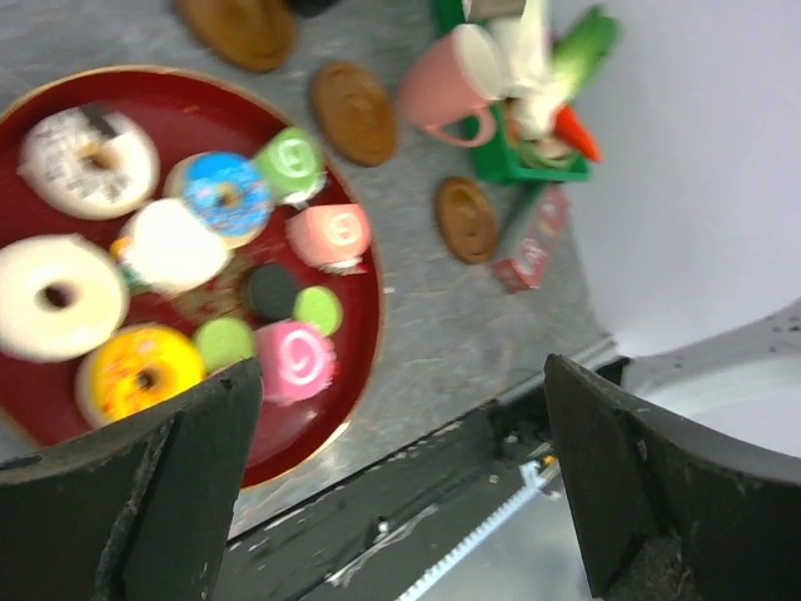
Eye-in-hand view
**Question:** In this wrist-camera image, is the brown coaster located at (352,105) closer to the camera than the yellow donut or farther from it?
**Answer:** Farther.

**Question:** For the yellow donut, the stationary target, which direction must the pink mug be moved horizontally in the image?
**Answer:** Left.

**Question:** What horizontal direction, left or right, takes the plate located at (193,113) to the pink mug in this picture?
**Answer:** Right.

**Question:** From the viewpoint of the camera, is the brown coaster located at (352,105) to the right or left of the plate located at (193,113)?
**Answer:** Right.

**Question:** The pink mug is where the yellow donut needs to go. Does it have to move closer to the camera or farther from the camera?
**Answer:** Farther.

